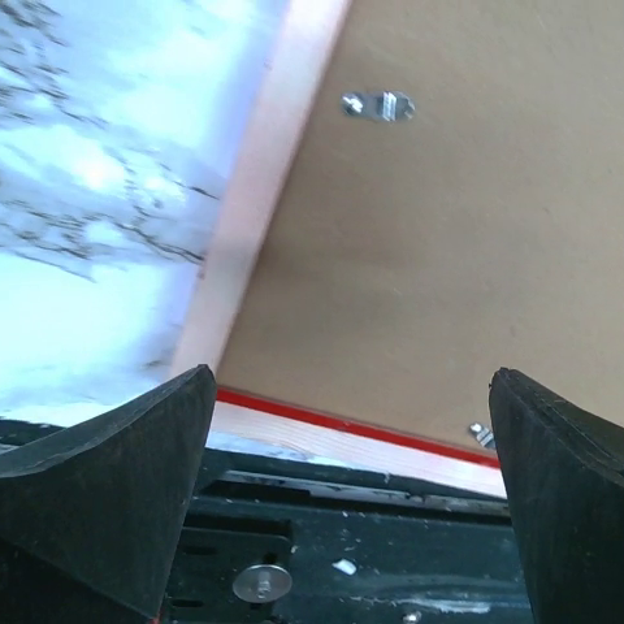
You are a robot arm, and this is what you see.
Moving straight along its axis, the tool tip reaches the level of the brown backing board at pixel (x=571, y=221) after 3.1 inches.
The forward distance from the fingertips along the approach axis to the small metal clip at pixel (x=389, y=104) is 3.4 inches.
The small metal clip at pixel (x=389, y=104) is positioned to the gripper's right.
